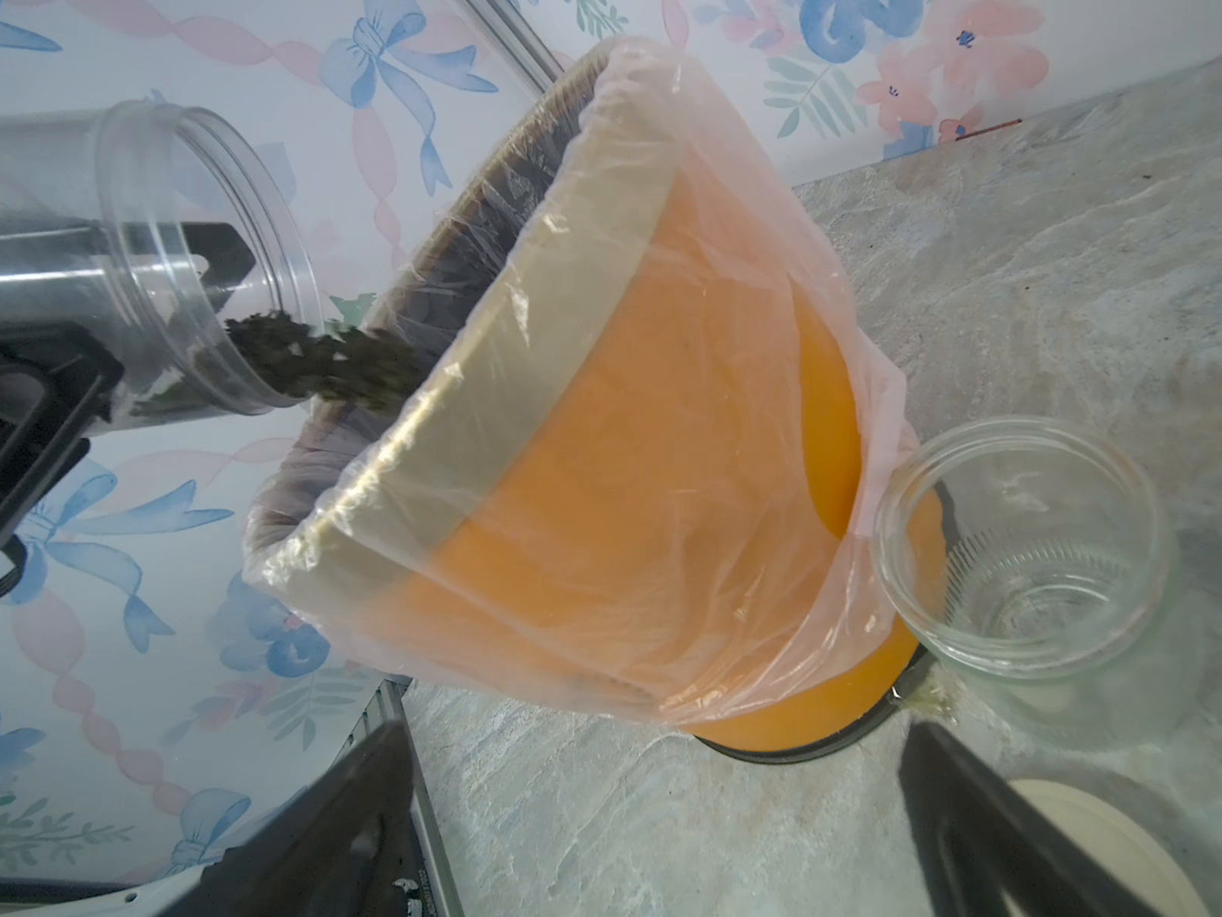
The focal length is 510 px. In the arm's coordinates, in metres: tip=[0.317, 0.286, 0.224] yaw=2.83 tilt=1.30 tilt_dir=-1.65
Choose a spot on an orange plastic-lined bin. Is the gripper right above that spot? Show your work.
Orange plastic-lined bin: pixel (590, 539)
Spot straight below the gripper: (994, 880)
Gap right in the picture: about -0.029 m
Gap up in the picture: about 0.056 m
Picture right, in the arm's axes = (cos(yaw), sin(yaw)) = (cos(2.83), sin(2.83)) = (-0.952, 0.307)
Picture up, in the arm's axes = (-sin(yaw), cos(yaw)) = (-0.307, -0.952)
Move = gap right * picture right + gap up * picture up = -0.029 * (-0.952, 0.307) + 0.056 * (-0.307, -0.952) = (0.010, -0.062) m
Target = tip + move = (0.317, 0.286) + (0.010, -0.062) = (0.327, 0.224) m
Distance to move = sqrt(0.010^2 + (-0.062)^2) = 0.063 m
Lined up (within 0.02 m)? 0.063 >= 0.02, so no
